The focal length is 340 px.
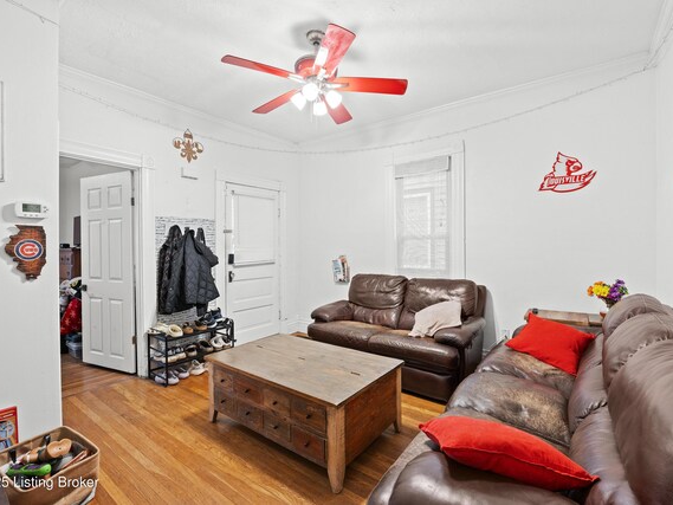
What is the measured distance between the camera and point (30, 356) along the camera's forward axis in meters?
2.01

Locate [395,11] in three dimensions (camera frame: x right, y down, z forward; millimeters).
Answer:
(379, -1530, 2122)

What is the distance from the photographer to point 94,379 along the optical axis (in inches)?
130

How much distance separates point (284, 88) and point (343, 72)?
1.99 feet

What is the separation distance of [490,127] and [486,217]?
0.91m

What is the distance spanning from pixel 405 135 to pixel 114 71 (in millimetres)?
2900

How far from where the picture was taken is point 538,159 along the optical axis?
3.12 m

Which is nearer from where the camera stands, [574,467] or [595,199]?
[574,467]

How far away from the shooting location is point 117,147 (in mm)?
3113

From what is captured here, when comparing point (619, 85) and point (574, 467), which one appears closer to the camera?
point (574, 467)

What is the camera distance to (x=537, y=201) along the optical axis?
123 inches

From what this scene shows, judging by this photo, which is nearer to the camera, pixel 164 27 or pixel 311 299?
pixel 164 27

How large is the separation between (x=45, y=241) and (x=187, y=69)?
1755mm

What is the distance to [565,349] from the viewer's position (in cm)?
214

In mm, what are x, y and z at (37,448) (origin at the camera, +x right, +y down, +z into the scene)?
(-1531, 1007, 1761)

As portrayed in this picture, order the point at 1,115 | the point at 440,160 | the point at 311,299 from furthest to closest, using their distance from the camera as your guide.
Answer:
the point at 311,299, the point at 440,160, the point at 1,115

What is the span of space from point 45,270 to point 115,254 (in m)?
1.46

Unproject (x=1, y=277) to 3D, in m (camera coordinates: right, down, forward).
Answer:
(-1.85, 0.14, 1.91)

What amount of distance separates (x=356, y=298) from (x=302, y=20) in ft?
8.96

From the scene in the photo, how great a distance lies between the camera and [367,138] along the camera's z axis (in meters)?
4.27

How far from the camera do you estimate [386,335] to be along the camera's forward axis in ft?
9.94

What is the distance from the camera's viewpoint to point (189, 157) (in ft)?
12.0

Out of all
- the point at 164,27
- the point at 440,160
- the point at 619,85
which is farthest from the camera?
the point at 440,160
